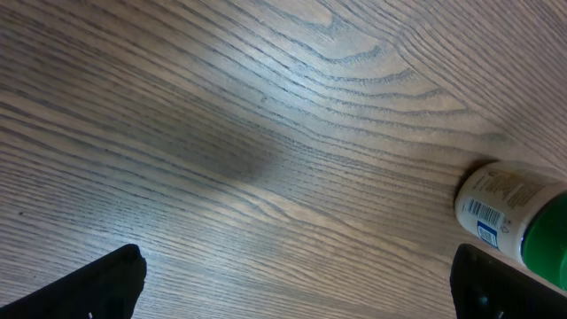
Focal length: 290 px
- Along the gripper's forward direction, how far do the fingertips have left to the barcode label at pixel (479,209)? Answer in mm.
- Along the tool axis, the barcode label at pixel (479,209) sits beyond the tool tip by 114 mm.
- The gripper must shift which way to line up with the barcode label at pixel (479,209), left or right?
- Relative to the gripper, the barcode label at pixel (479,209) is on the right.
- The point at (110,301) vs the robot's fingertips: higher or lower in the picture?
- In the picture, the point at (110,301) appears lower than the robot's fingertips.
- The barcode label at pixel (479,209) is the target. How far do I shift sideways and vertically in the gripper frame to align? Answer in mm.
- Aligning the claw with the barcode label at pixel (479,209) in gripper coordinates takes 154 mm right and 62 mm down.
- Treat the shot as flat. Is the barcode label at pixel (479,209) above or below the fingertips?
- In the shot, the barcode label at pixel (479,209) is above the fingertips.
